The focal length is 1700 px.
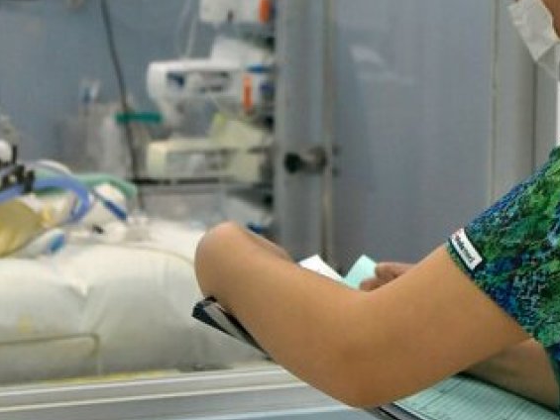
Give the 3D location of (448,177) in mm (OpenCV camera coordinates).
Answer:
(258, -50, 2608)

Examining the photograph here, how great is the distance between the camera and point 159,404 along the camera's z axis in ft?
6.95

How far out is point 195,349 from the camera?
229cm

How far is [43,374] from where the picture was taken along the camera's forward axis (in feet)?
7.28

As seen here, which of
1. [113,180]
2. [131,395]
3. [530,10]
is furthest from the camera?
[113,180]

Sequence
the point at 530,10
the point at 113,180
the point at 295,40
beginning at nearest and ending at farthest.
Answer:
the point at 530,10 < the point at 113,180 < the point at 295,40

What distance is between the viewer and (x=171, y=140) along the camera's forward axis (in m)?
3.13

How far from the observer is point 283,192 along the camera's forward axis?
10.2 ft

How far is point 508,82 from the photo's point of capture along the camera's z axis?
2.31 m

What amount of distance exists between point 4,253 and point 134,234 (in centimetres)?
21

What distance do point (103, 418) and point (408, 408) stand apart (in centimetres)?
61

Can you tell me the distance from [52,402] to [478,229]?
89cm

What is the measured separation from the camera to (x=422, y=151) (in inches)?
109

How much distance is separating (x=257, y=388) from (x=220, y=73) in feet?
3.68

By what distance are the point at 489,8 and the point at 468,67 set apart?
0.63ft

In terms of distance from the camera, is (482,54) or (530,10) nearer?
(530,10)

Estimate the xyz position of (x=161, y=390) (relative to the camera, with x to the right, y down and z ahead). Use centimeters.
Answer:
(-15, 23, 213)

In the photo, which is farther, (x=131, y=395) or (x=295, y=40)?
(x=295, y=40)

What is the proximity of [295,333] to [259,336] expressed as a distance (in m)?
0.07

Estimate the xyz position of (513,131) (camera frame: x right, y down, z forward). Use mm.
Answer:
(317, -107, 2303)

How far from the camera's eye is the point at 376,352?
4.48 feet

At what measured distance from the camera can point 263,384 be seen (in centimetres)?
219

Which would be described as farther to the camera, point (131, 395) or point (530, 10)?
point (131, 395)
